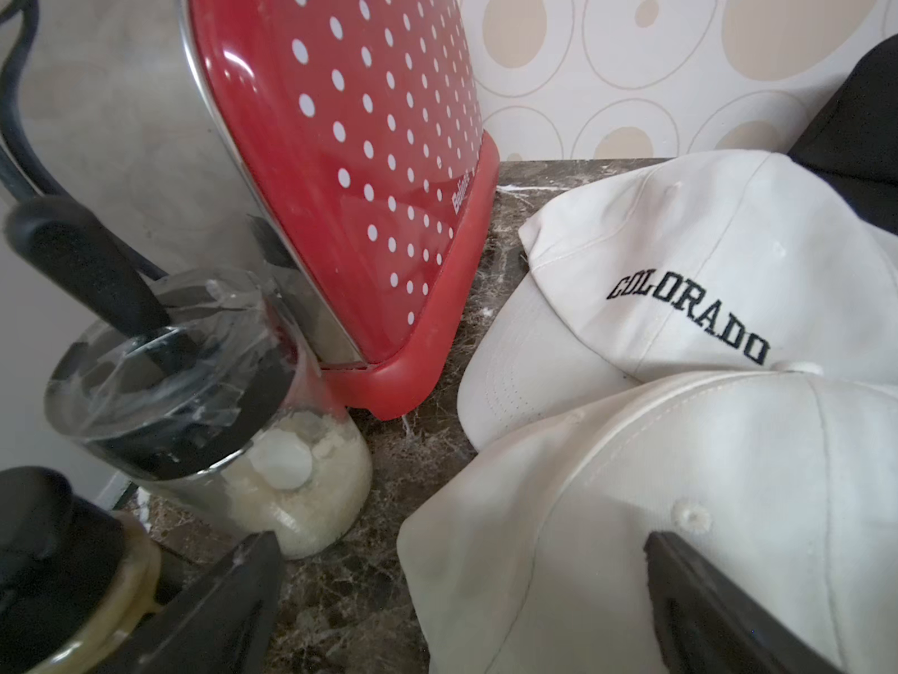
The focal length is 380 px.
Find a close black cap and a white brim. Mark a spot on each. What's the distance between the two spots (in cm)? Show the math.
Close black cap: pixel (25, 549), depth ≈ 8.4 cm
White brim: pixel (534, 373), depth ≈ 19.9 cm
Offset in the image plane ≈ 13.9 cm
Depth offset = 19.9 - 8.4 = 11.5 cm
Straight-line distance = √(offset in the image plane² + depth offset²) = √(13.9² + 11.5²) = 18.0 cm
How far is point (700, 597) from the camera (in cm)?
7.4
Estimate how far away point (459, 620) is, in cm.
13.3
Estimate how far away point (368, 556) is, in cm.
17.0
